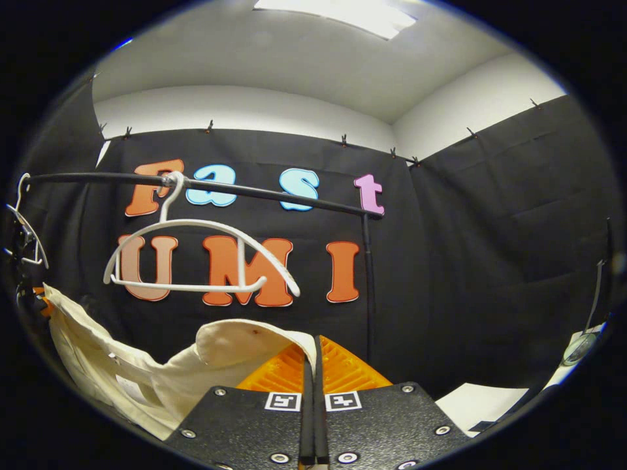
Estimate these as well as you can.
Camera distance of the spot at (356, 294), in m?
0.91
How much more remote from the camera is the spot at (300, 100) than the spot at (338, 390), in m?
1.77
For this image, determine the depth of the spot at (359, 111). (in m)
2.10
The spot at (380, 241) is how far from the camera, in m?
1.06
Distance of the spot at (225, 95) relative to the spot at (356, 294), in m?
2.28
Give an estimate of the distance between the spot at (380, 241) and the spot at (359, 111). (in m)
2.05
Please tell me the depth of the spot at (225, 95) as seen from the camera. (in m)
1.51
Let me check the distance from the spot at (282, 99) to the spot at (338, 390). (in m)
2.44
